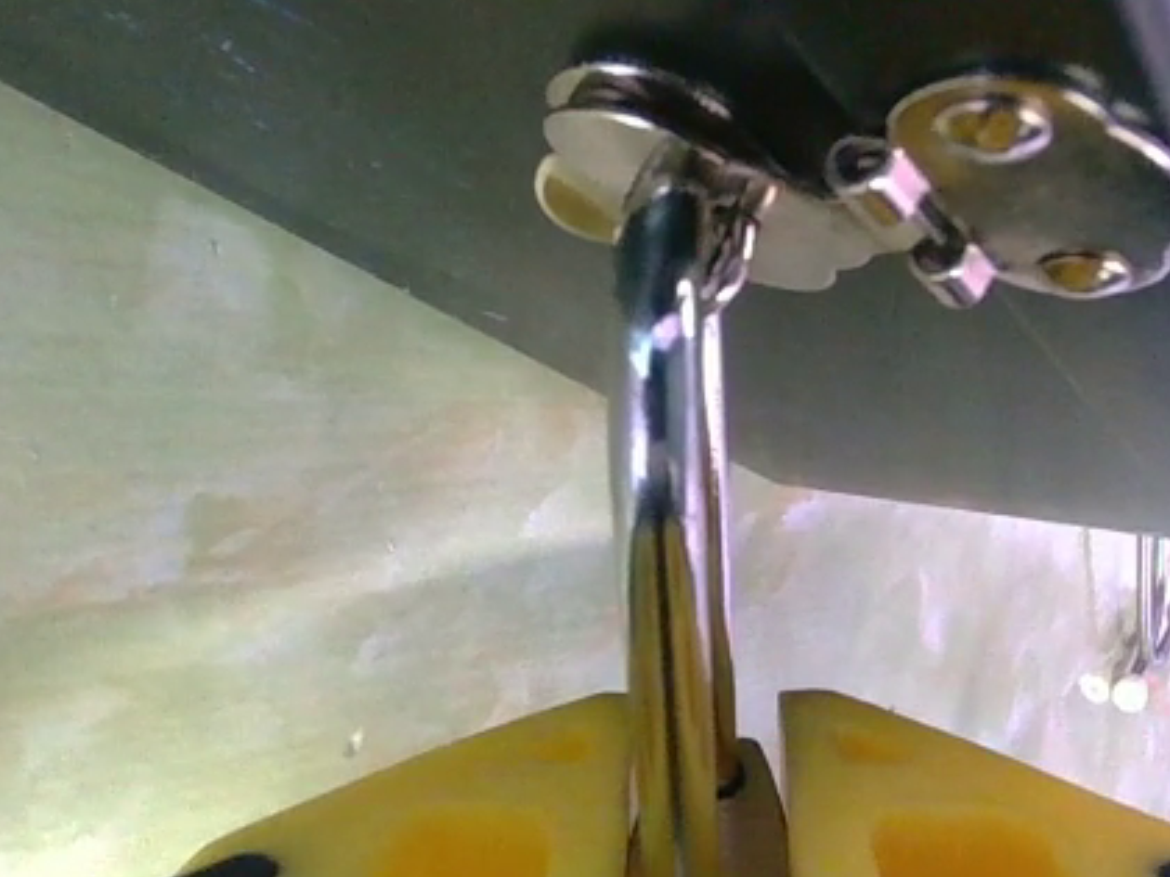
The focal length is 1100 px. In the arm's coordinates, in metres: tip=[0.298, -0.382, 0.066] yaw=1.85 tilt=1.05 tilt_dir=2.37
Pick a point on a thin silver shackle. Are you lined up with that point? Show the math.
Thin silver shackle: at (664, 477)
Where the gripper would land if lowered straight down: (345, 581)
Offset right in the picture ≈ -0.025 m, ignoring height (the point only appears right of the landing spot because of the viewpoint)
Offset up in the picture ≈ 0.024 m
Picture right, in the arm's axes = (cos(yaw), sin(yaw)) = (cos(1.85), sin(1.85)) = (-0.276, 0.961)
Picture up, in the arm's axes = (-sin(yaw), cos(yaw)) = (-0.961, -0.276)
Move = offset right * picture right + offset up * picture up = -0.025 * (-0.276, 0.961) + 0.024 * (-0.961, -0.276) = (-0.016, -0.031) m
New position = tip + move = (0.298, -0.382) + (-0.016, -0.031) = (0.282, -0.413) m
Length of the move = sqrt((-0.016)^2 + (-0.031)^2) = 0.035 m
Lined up (within 0.02 m)? 0.035 >= 0.02, so no
